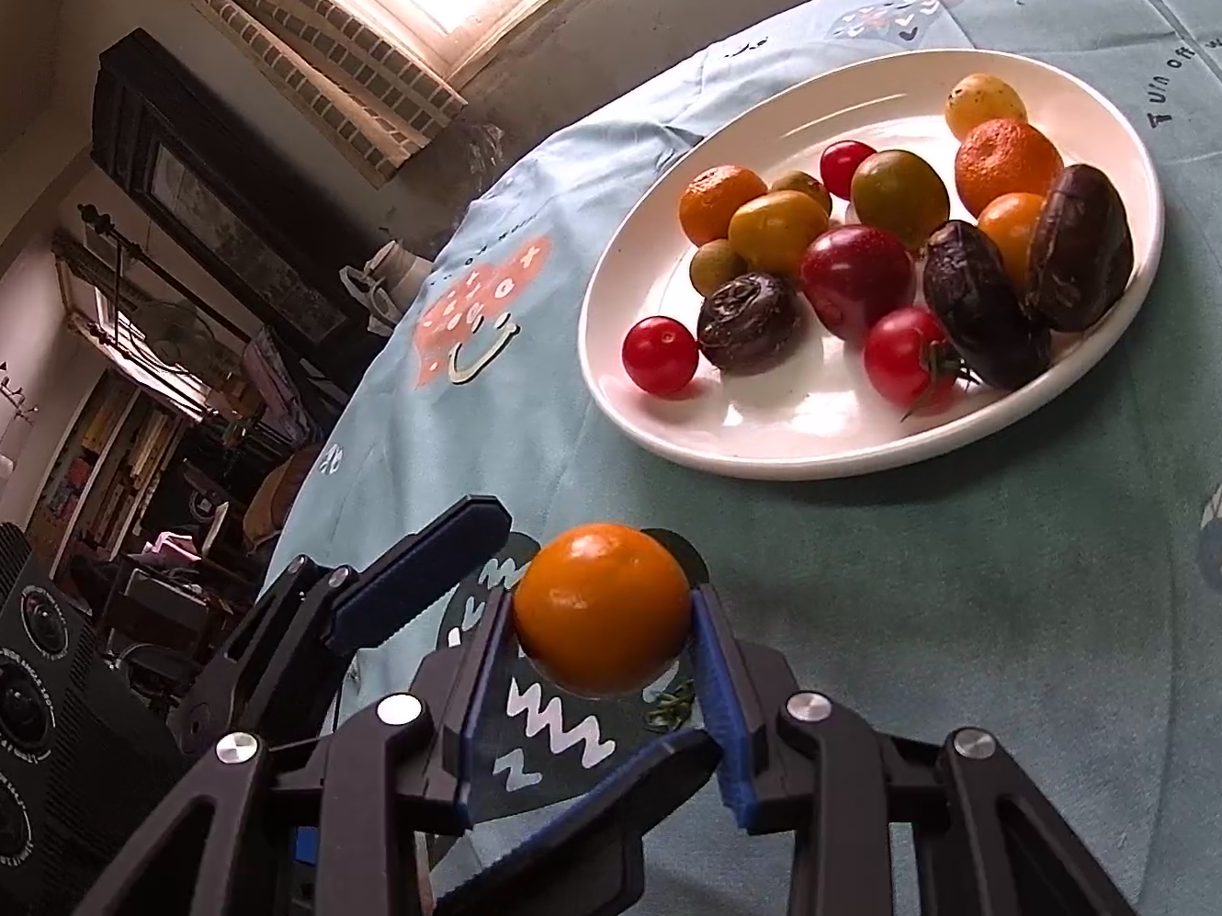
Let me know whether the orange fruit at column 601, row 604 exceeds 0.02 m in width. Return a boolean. true
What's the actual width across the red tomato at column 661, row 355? ~0.030 m
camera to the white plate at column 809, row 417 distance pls ~0.182 m
